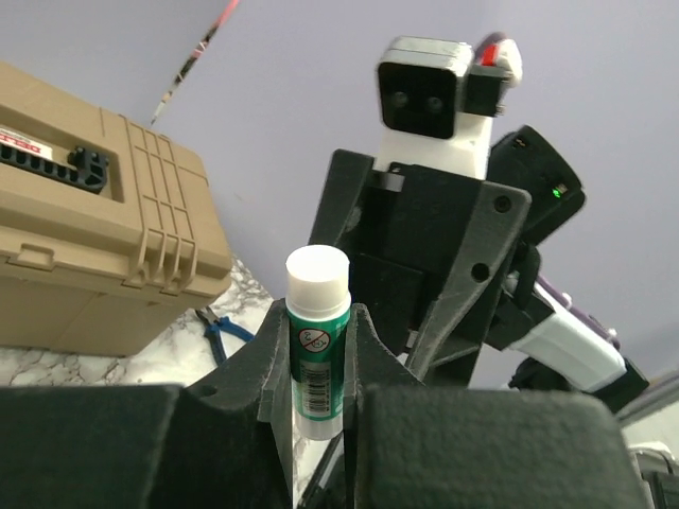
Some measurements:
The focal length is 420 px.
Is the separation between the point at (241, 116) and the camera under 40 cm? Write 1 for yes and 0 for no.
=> 0
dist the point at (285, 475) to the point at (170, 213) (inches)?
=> About 15.6 in.
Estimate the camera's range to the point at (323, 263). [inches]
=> About 4.6 in.
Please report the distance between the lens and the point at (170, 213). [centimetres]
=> About 43.6 cm.
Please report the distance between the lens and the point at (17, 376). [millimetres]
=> About 437 mm.
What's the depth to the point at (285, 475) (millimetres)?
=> About 90 mm.
